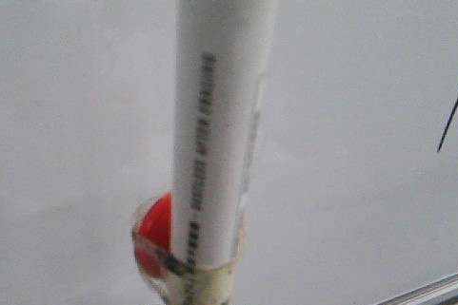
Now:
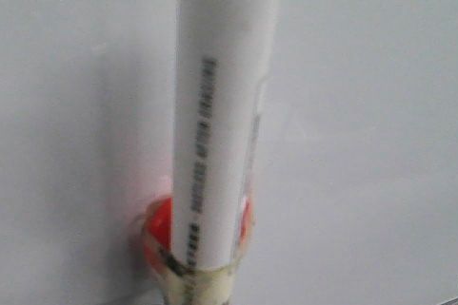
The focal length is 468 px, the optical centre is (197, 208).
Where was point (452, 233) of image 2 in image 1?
[408, 222]
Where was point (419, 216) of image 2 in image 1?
[377, 203]
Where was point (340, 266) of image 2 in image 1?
[309, 249]
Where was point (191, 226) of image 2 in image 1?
moved
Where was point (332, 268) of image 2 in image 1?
[302, 251]
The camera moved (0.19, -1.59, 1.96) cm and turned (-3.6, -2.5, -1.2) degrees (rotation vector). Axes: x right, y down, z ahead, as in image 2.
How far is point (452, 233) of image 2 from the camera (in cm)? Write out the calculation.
Match in image 1: (408, 222)
Lens distortion: small
With the camera's turn undone = (408, 222) rotated by (3.6, 2.5, 1.2) degrees = (433, 197)
Parallax in y = 197 - 233 = -36 px
Pixels from centre = 197 - 208 = -11 px
Depth = (focal length × move down - pixels from centre × move ahead) / parallax = (468 × (-1.59) - (-11) × 1.96) / (-36) = (-744.12 - (-21.56)) / (-36) = -722.56 / (-36) = 20.1 cm
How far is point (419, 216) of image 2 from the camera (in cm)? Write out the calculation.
Match in image 1: (377, 203)
Lens distortion: small
With the camera's turn undone = (377, 203) rotated by (3.6, 2.5, 1.2) degrees = (402, 177)
Parallax in y = 177 - 216 = -39 px
Pixels from centre = 177 - 208 = -31 px
Depth = (focal length × move down - pixels from centre × move ahead) / parallax = (468 × (-1.59) - (-31) × 1.96) / (-39) = (-744.12 - (-60.76)) / (-39) = -683.36 / (-39) = 17.5 cm
